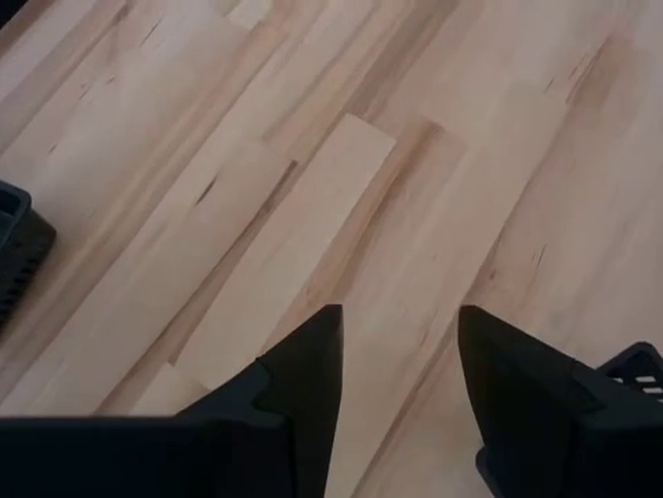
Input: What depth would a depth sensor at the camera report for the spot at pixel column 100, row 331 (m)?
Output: approx. 0.290 meters
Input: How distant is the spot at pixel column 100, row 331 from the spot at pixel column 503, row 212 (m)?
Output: approx. 0.271 meters
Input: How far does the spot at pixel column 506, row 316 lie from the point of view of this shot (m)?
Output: approx. 0.278 meters
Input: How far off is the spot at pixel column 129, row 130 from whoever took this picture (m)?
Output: approx. 0.322 meters
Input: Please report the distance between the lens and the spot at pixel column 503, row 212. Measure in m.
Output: approx. 0.295 meters
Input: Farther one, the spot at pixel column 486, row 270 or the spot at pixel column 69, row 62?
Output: the spot at pixel column 69, row 62
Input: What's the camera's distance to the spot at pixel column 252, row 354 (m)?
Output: approx. 0.281 meters
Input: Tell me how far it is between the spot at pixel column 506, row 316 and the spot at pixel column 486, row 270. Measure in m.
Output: approx. 0.032 meters
